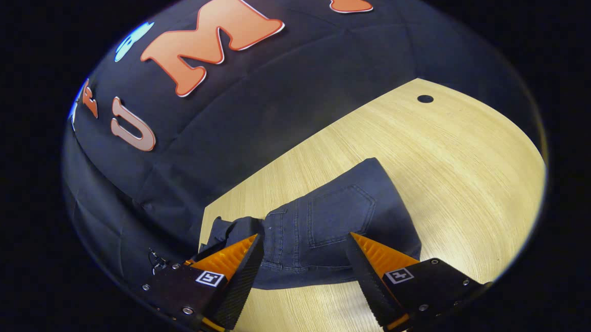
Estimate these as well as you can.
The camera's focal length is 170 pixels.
(1) What's the depth to the stitched back pocket at [337, 212] (millimeters)? Reply in plain English.
Solution: I'd estimate 246 mm.
(2) Point [183, 81]: more than 150 mm from the lens or not? Write 1 for yes and 0 for no.
Solution: 1
(3) Tell me the distance from the viewpoint to point [325, 273]. Use millimeters. Reply in plain English.
Solution: 195 mm or so.
(4) Taking depth into account, what's the distance between point [323, 85] and the stitched back pocket at [337, 212] (millimeters)? Reply in plain English.
Solution: Roughly 402 mm.
(5) is point [411, 105] closer than 720 mm to the camera
Write 1 for yes and 0 for no.
Solution: 1
(6) Find the real distance, not the image one, between point [183, 81] and point [248, 74]. Use millimeters. Reply in plain English.
Solution: Looks like 199 mm.
